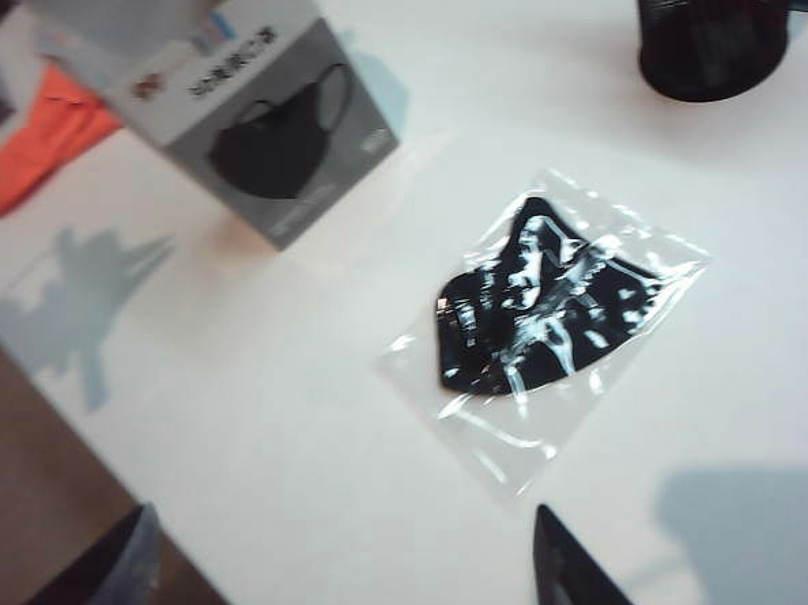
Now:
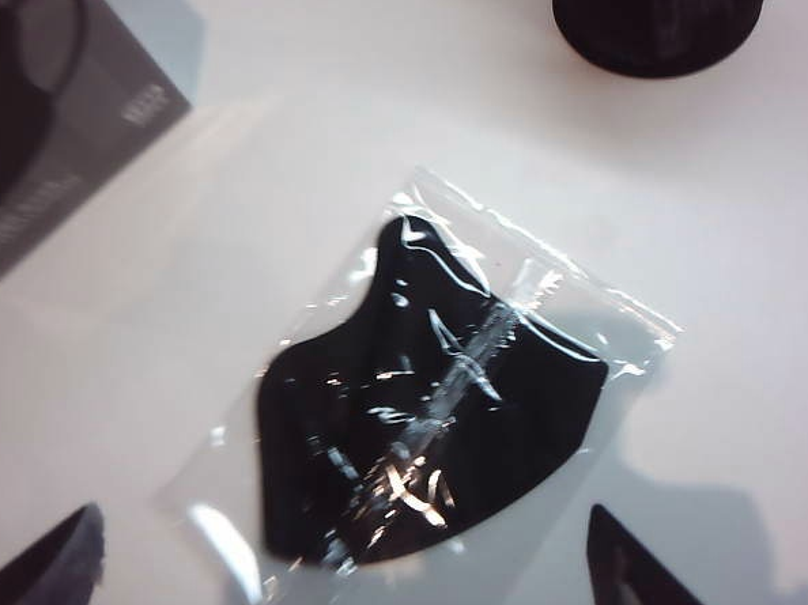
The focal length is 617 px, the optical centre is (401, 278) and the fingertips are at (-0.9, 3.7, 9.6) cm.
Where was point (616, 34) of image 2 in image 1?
[678, 75]
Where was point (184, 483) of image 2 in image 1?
[392, 355]
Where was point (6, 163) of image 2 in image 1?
[301, 172]
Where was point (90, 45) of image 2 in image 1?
[351, 104]
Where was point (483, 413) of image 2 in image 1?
[576, 311]
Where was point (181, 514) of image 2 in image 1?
[390, 372]
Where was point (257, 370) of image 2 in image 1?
[436, 291]
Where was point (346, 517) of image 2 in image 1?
[488, 370]
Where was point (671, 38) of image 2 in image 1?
[715, 73]
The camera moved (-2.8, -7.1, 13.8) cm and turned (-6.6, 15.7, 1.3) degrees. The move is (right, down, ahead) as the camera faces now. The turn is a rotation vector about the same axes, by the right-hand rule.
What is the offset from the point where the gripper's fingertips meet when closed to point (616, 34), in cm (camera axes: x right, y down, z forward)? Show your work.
In image 1: (678, 75)
Lens distortion: small
With the camera's turn undone = (678, 75) rotated by (6.6, -15.7, -1.3) degrees = (495, 8)
Parallax in x = 495 - 616 = -121 px
Pixels from centre = 495 - 401 = 94 px
Depth = (focal length * move right - pixels from centre * move ahead) / parallax = (617 * (-2.8) - 94 * 13.8) / (-121) = (-1727.6 - 1297.2) / (-121) = -3024.8 / (-121) = 25.0 cm
Right of the camera = (x - centre x) * depth / focal length = (616 - 401) * 25.0 / 617 = 8.7 cm
Down from the camera = (y - centre y) * depth / focal length = (34 - 278) * 25.0 / 617 = -9.9 cm
Offset = (right, down, depth) - fingertips = (8.7, -9.9, 25.0) - (-0.9, 3.7, 9.6) = (9.6, -13.6, 15.4) cm
Between the fingers? no
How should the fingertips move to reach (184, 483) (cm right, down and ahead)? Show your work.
In image 1: (392, 355)
Lens distortion: small
With the camera's turn undone = (392, 355) rotated by (6.6, -15.7, -1.3) degrees = (219, 287)
Parallax in y = 287 - 483 = -196 px
Pixels from centre = 287 - 278 = 9 px
Depth = (focal length * move down - pixels from centre * move ahead) / parallax = (617 * (-7.1) - 9 * 13.8) / (-196) = (-4380.7 - 124.2) / (-196) = -4504.9 / (-196) = 23.0 cm
Right of the camera = (x - centre x) * depth / focal length = (184 - 401) * 23.0 / 617 = -8.1 cm
Down from the camera = (y - centre y) * depth / focal length = (483 - 278) * 23.0 / 617 = 7.6 cm
Offset = (right, down, depth) - fingertips = (-8.1, 7.6, 23.0) - (-0.9, 3.7, 9.6) = (-7.2, 3.9, 13.4) cm
Between the fingers? no
